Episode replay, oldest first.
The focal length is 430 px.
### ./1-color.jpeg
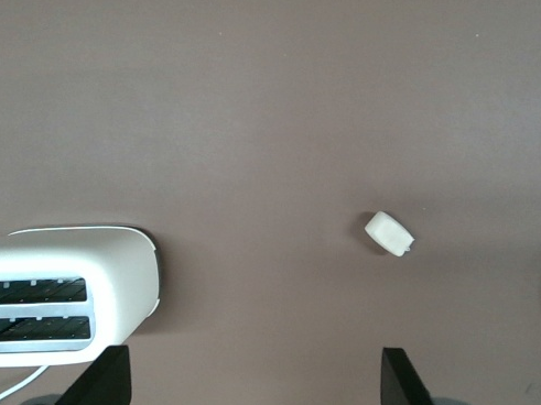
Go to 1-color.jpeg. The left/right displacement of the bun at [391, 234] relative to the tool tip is 154 mm to the right.
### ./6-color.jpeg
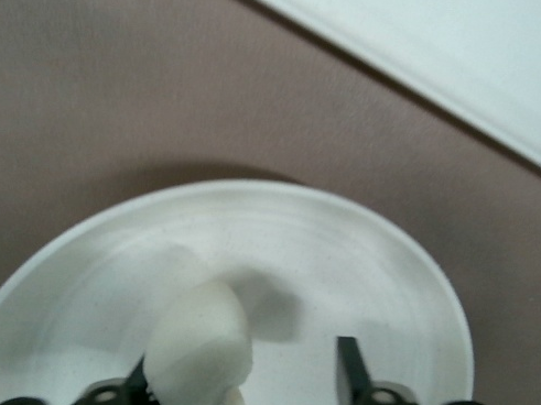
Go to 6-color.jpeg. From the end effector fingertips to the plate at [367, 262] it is 62 mm.
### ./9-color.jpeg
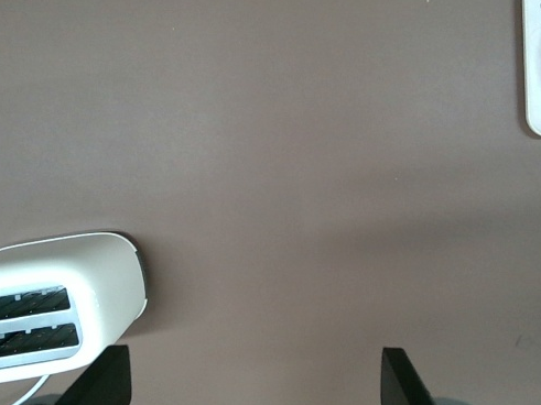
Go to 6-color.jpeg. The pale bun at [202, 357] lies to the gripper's left.
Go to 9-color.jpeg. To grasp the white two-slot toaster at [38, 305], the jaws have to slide left.
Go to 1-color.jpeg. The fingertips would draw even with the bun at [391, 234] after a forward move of 402 mm.
